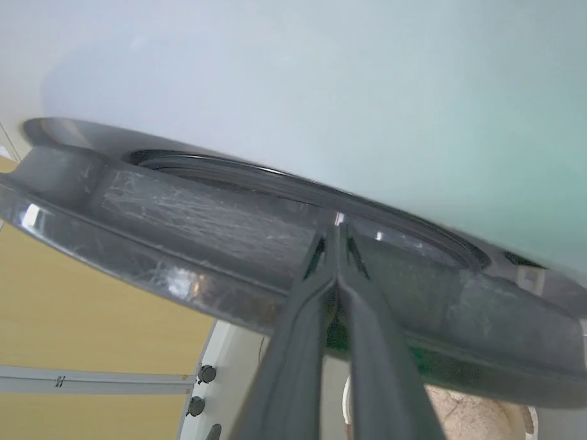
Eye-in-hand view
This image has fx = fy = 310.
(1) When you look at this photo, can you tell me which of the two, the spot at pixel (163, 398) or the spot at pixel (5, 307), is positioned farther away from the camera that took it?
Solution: spot at pixel (163, 398)
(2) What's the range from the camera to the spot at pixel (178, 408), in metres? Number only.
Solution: 1.094
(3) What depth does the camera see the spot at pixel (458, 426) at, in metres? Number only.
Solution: 0.455
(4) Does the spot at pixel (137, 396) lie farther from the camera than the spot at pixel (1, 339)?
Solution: Yes.
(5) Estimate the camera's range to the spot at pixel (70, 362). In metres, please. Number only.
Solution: 0.939
